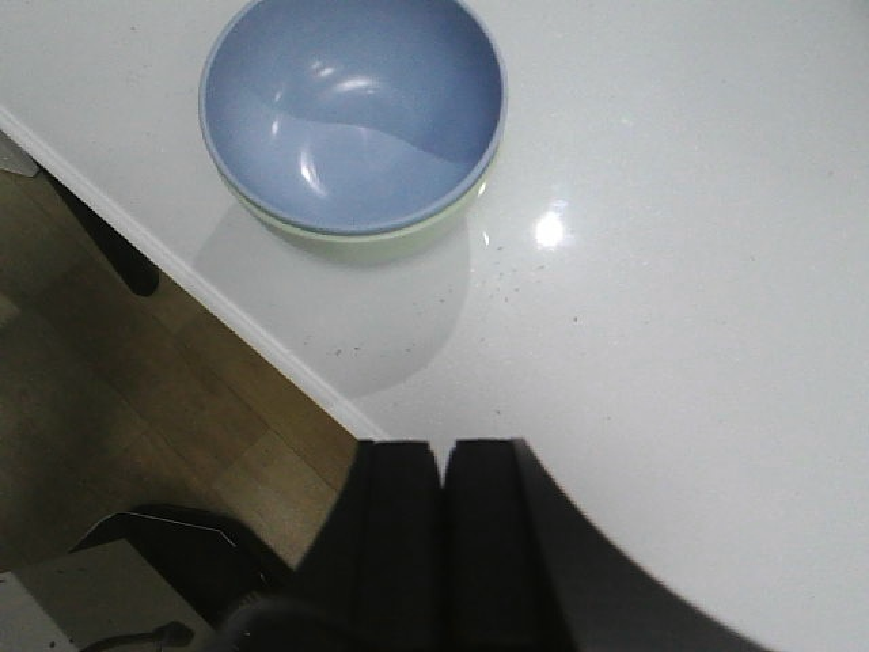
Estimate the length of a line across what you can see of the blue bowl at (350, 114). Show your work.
Actual size ≈ 13.3 cm
Opposite edges: (200, 118), (503, 118)
Size in the image = 503 - 200 = 303 px
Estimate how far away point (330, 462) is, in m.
1.082
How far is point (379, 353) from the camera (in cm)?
32.4
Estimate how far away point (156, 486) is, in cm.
106.6
